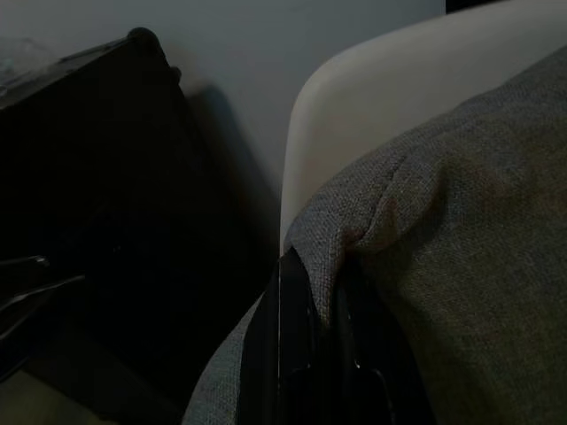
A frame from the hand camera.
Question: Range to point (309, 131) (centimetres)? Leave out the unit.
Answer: 29.4

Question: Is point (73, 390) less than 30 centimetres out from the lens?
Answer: no

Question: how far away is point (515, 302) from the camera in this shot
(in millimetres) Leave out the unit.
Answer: 95

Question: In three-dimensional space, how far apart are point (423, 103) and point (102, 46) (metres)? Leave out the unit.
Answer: 0.461

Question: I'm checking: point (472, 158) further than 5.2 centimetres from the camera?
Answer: yes

